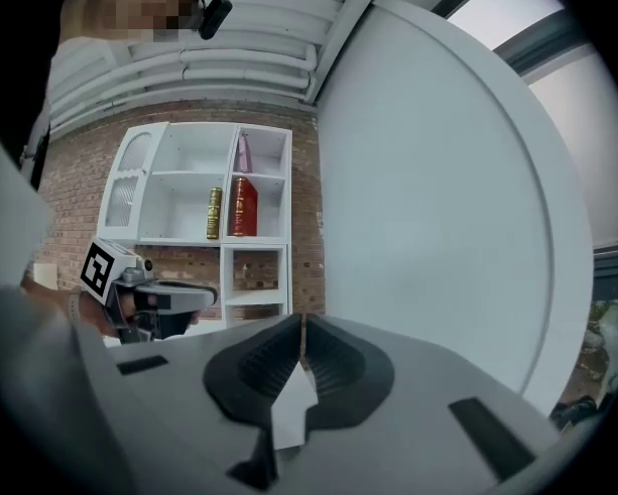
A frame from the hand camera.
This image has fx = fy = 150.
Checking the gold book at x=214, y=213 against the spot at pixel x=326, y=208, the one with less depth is the gold book at x=214, y=213.
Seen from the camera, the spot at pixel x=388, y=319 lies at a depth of 52.4 cm.
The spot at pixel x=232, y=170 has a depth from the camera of 61.8 cm.
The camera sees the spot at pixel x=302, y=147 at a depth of 109.8 cm.
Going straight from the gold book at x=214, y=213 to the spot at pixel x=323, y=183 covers 79.5 cm.
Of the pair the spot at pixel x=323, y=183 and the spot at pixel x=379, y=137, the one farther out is the spot at pixel x=323, y=183.
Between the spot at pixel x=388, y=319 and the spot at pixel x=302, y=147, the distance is 127.8 cm.
